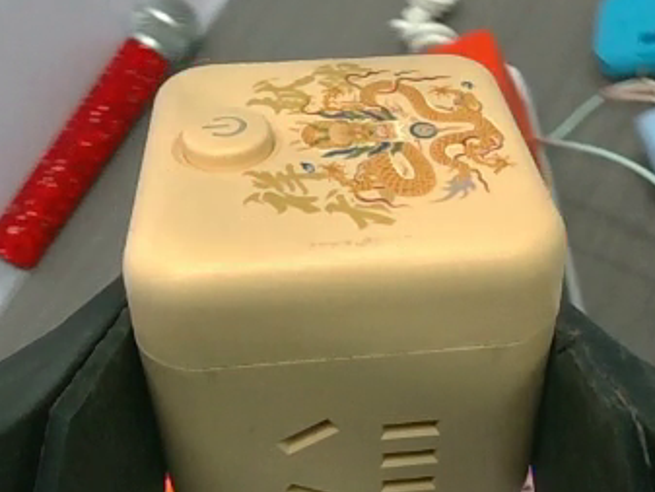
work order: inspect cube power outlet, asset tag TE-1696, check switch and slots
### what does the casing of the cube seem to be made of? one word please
plastic

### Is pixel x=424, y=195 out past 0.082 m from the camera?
yes

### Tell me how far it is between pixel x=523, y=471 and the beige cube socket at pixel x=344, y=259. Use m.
Straight line: 0.048 m.

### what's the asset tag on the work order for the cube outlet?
TE-1696

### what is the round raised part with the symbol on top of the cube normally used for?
switching the power on or off

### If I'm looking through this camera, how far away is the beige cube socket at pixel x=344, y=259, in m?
0.100 m.

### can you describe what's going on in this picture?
a dark gripper is holding a cream-colored cube with rounded edges, a round button and a printed design on top, and slots in its side. behind it on a grey surface there's a shiny red stick with a silvery end, some pale cords, and a few red and blue items.

